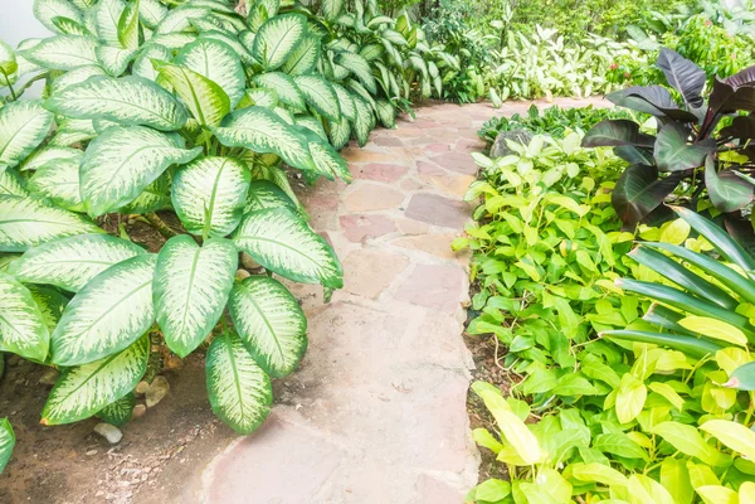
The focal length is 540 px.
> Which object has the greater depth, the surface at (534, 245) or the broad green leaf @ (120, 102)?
the surface at (534, 245)
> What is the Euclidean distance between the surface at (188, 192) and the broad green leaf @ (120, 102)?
24.7 cm
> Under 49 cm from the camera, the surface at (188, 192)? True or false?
false
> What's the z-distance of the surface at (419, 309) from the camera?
158.1 cm
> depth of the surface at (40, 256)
103.1 cm
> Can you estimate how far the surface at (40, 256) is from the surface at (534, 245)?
127.0 cm
